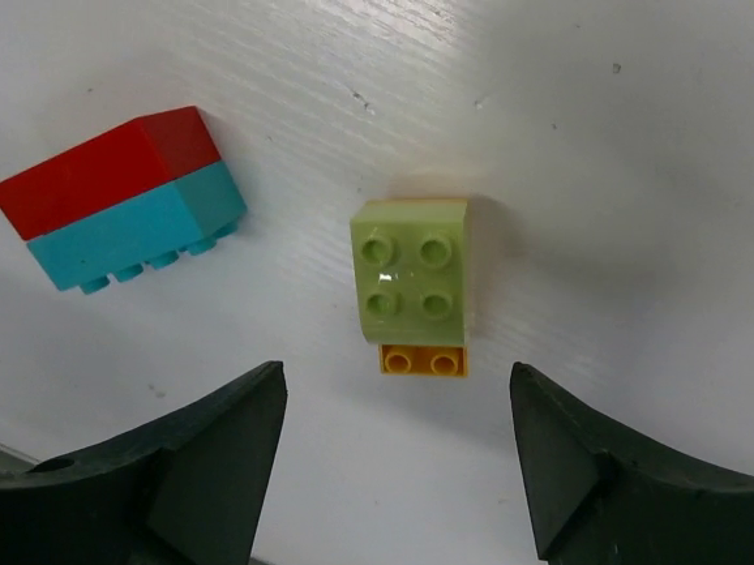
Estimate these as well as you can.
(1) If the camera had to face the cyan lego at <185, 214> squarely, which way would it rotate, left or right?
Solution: left
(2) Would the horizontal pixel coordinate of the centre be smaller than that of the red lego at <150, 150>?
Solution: no
